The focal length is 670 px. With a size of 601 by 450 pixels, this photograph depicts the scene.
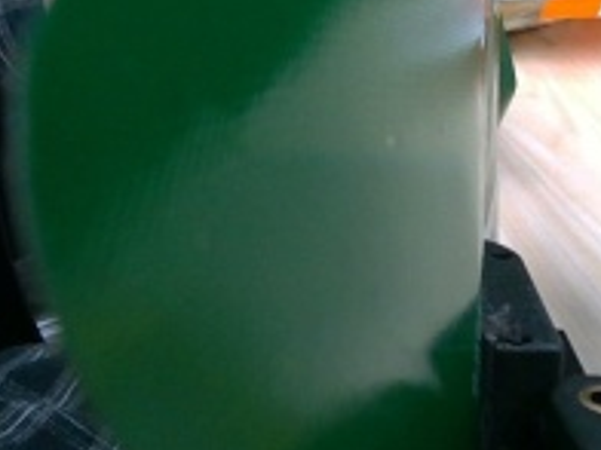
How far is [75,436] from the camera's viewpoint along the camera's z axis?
14.06 inches

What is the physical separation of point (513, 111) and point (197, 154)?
371 mm

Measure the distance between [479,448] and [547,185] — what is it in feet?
0.922

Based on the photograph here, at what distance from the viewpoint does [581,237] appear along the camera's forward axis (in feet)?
0.980

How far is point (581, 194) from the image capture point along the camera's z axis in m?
0.320

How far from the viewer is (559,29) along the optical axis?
1.455 feet

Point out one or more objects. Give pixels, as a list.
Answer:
- green foil (265,194)

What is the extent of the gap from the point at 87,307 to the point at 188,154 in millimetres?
12

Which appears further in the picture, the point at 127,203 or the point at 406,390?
the point at 406,390

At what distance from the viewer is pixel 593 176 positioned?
12.89 inches

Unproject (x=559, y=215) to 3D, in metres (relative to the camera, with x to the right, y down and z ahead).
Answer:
(0.126, -0.005, 0.313)

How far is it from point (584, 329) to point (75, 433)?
0.853 ft

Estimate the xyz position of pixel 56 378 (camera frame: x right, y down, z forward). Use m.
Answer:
(-0.135, 0.086, 0.392)

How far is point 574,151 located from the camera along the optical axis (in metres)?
0.345

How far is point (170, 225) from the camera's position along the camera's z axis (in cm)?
4.6

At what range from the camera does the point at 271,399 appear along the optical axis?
52mm
